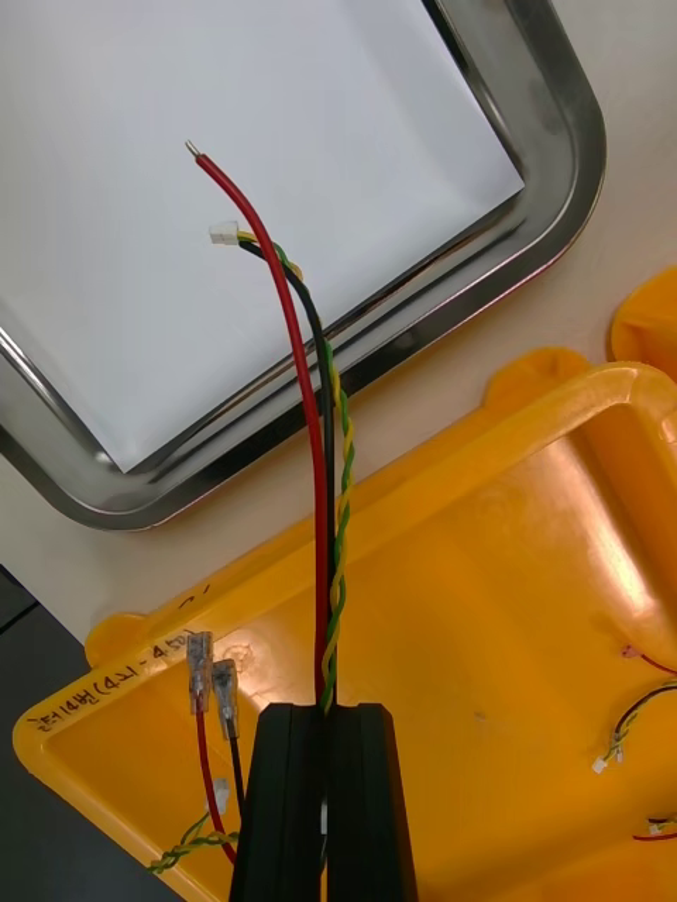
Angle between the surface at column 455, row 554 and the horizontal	1 deg
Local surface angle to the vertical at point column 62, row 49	89 deg
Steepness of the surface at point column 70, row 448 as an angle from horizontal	72 deg
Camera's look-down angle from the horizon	70 deg
